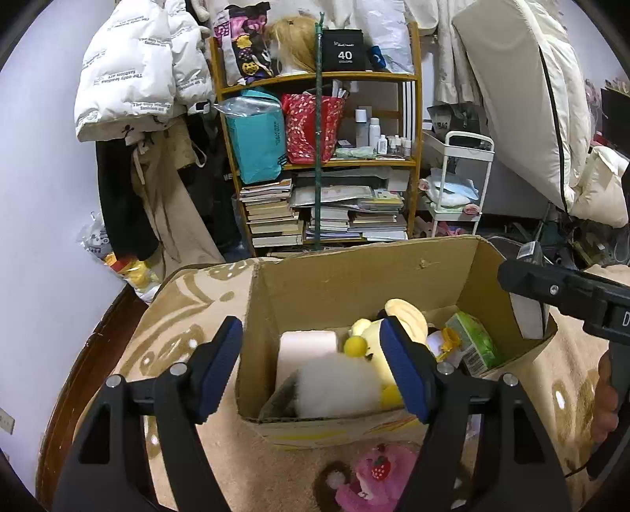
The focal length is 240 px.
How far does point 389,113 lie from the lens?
872 millimetres

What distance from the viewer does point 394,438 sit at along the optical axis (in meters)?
0.164

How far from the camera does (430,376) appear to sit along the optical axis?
2.68 inches

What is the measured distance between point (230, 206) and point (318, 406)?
948mm

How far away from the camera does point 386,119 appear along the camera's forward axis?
0.890 meters

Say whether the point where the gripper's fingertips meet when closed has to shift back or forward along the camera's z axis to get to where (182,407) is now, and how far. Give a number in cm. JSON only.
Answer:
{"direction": "back", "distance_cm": 7.8}

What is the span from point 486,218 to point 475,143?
29.85 inches

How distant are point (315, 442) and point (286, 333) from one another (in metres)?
0.101

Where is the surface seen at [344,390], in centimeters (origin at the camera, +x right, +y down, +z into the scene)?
(1.9, 7.7, 12.5)

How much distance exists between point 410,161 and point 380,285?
2.321 feet

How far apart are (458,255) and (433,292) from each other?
0.175 feet

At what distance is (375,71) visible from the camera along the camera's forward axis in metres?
0.639

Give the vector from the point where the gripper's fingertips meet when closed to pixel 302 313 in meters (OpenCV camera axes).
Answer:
(-0.010, 0.025, 0.124)

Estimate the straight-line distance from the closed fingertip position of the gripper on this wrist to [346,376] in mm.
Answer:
43

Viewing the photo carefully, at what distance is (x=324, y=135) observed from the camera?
2.430 ft

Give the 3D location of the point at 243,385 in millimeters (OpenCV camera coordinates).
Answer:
(-39, 74, 122)

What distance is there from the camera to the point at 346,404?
0.117 meters

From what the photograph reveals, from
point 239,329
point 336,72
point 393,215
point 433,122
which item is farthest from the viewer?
point 393,215

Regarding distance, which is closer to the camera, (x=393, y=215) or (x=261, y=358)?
(x=261, y=358)

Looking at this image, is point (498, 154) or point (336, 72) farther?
point (498, 154)

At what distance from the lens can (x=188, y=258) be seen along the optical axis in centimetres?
92.4

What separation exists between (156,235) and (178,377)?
91.2 centimetres

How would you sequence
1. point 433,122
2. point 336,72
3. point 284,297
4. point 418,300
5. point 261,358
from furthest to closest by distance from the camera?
point 433,122
point 336,72
point 418,300
point 284,297
point 261,358

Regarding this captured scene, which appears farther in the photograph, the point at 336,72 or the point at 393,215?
the point at 393,215

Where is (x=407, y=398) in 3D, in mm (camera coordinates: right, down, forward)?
(35, 51, 72)

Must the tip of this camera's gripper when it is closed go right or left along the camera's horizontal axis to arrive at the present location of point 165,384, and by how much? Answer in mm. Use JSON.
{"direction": "left", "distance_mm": 46}

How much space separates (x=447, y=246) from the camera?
22.6 centimetres
